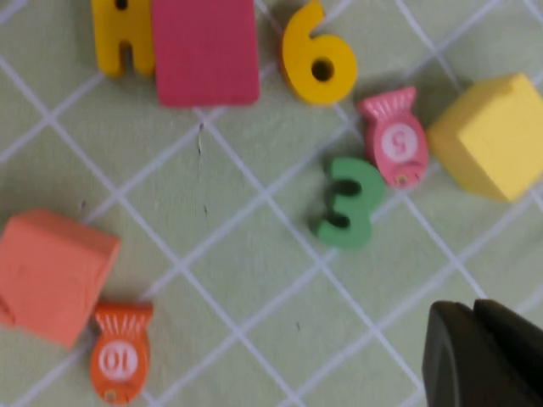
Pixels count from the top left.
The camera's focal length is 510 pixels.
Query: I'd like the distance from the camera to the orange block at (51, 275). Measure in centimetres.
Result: 17.6 centimetres.
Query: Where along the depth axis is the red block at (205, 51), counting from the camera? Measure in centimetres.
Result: 17.9 centimetres.
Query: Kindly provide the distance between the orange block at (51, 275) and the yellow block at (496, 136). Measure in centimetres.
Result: 16.8 centimetres.
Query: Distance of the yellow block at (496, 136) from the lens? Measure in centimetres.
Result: 19.7 centimetres.
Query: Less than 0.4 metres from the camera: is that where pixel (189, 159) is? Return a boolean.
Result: True
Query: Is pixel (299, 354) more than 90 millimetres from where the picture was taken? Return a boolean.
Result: True
